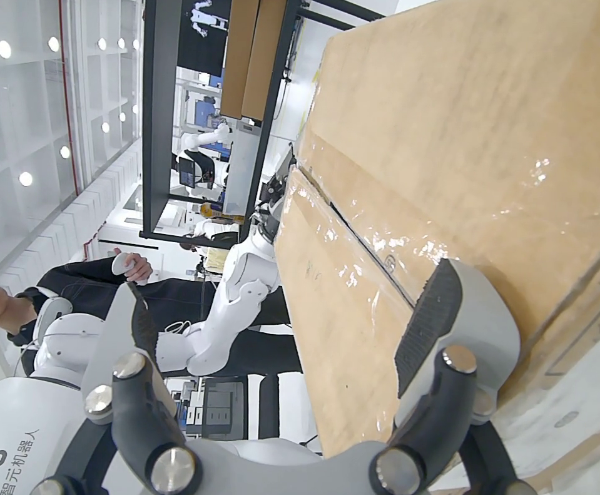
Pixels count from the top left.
Is point 375,32 more than 50 centimetres from where the picture was taken? Return a boolean.
False
Could you tell me how far apart point 420,328 and point 374,389 really are in cm?
I get 8.2 centimetres.
I need to know which is nearer the camera, point 374,389 or point 556,355.
Point 556,355 is closer to the camera.
Which is closest to the camera between point 557,340 and point 14,463?
Point 557,340 is in front.
Depth estimate for point 501,341, please. Give it in cm.
That's 7.6 centimetres.
